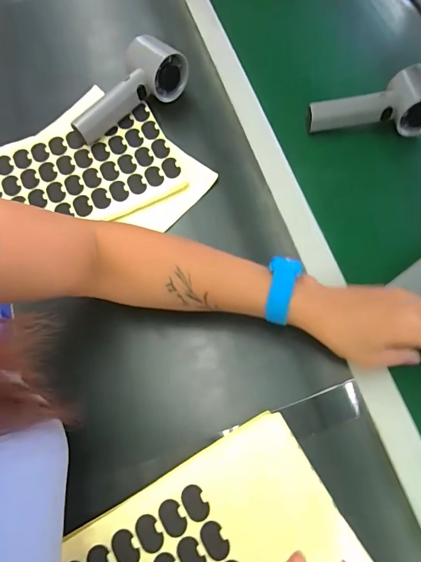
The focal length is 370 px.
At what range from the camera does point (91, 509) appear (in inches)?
12.53

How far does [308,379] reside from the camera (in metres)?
0.350

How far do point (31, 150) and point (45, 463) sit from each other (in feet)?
1.255

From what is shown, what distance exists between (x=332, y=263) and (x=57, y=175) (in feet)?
1.127

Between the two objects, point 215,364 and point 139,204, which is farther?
point 139,204

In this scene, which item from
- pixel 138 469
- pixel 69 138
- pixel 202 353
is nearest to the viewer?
pixel 138 469

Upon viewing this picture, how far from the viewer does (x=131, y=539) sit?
1.003ft

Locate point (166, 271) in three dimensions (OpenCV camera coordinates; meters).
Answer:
(-0.037, -0.007, 0.325)

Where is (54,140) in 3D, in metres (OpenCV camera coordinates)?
(-0.190, -0.172, 0.482)

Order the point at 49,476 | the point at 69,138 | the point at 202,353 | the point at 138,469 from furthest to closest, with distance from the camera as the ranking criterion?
1. the point at 69,138
2. the point at 202,353
3. the point at 138,469
4. the point at 49,476

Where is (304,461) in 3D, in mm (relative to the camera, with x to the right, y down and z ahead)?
(83, 159, 317)

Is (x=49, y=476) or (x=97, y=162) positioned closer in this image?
(x=49, y=476)

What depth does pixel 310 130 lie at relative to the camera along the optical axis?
1.536ft

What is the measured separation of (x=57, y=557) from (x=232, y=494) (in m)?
0.146

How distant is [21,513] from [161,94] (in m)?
0.463

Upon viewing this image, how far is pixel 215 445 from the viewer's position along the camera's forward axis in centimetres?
32.9

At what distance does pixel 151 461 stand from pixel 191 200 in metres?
0.279

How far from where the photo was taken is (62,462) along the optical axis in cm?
23.9

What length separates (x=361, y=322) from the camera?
30.0 cm

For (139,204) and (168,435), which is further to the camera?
(139,204)

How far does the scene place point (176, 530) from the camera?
30.5cm

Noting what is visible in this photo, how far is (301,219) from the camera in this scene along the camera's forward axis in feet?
1.487

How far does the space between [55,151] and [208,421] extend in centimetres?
36.9
